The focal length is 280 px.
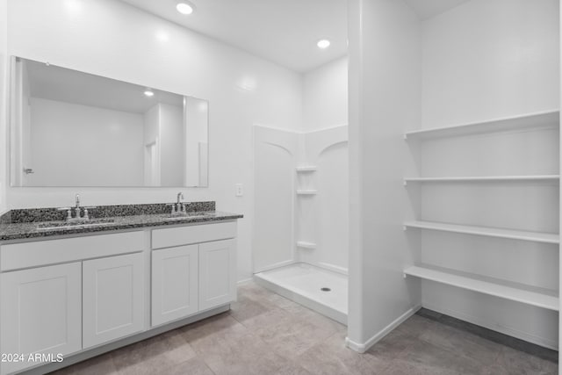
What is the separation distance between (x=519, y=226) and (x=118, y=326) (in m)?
2.97

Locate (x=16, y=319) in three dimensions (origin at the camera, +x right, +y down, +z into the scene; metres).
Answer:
(-1.45, 0.72, 1.56)

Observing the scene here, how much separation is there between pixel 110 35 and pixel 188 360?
2.57m

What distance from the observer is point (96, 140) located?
91.6 inches

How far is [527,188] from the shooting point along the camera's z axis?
2.11m

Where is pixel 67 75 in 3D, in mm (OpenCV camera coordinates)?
(-1642, -857, 2186)

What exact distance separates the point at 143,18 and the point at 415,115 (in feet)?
8.47

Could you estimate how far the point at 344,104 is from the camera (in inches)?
134

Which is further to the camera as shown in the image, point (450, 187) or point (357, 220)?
point (450, 187)

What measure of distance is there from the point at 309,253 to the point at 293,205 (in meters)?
0.67

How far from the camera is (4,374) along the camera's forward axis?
1.53 metres

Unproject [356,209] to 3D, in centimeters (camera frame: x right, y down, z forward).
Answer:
(53, 16, 202)

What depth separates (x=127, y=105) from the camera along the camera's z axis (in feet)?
8.09

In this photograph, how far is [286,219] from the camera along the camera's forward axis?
12.1 feet

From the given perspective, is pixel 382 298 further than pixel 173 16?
No

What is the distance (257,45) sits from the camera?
10.3 ft

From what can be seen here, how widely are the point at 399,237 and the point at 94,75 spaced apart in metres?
2.82

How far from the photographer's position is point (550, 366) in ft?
5.89

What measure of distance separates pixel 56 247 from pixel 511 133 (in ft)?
10.6

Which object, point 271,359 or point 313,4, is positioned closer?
point 271,359

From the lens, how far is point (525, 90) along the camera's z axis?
83.4 inches
